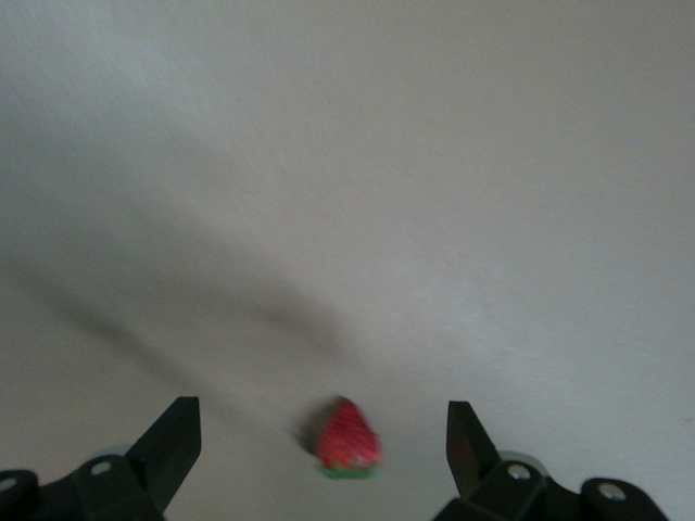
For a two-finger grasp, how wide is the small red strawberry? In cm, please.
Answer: 3.0 centimeters.
